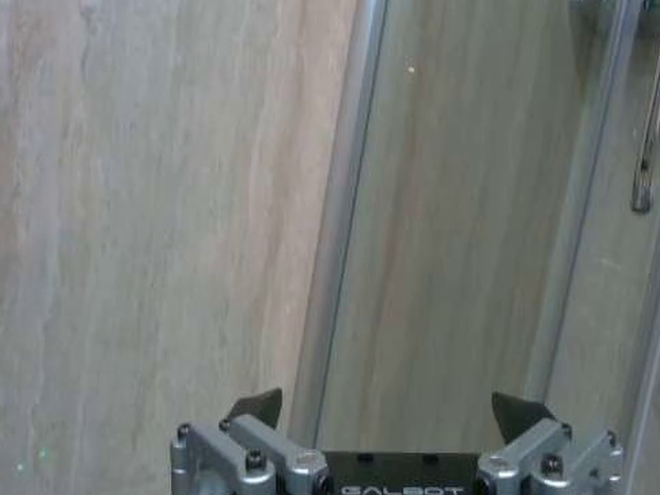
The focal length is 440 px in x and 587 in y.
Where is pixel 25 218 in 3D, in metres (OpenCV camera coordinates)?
(-0.332, -0.024, 0.512)

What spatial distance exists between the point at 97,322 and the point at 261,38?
35.2 centimetres

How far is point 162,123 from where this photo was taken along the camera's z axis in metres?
0.576

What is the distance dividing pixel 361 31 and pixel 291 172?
0.665 ft

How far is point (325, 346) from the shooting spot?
2.420ft

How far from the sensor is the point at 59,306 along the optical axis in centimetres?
54.5

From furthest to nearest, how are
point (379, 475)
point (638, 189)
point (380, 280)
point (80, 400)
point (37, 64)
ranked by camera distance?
point (380, 280), point (80, 400), point (37, 64), point (638, 189), point (379, 475)

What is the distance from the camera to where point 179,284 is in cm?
62.4

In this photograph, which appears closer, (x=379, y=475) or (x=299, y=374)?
(x=379, y=475)

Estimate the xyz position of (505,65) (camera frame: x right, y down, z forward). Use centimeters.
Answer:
(22.2, -17.1, 54.4)

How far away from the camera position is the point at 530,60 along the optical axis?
0.519m

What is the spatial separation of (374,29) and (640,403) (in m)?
0.529

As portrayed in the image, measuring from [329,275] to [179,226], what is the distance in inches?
9.44

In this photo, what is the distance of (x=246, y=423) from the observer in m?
0.161

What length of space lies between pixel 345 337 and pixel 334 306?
4.3 cm

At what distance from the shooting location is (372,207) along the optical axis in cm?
70.1

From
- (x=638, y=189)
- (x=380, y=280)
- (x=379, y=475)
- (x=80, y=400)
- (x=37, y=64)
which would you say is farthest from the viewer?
(x=380, y=280)

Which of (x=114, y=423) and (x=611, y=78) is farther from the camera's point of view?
(x=114, y=423)

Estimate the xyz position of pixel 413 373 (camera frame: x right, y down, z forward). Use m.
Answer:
(0.118, 0.132, 0.613)

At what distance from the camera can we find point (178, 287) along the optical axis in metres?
0.623

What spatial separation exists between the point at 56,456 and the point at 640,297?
2.253 feet

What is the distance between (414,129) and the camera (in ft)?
2.125
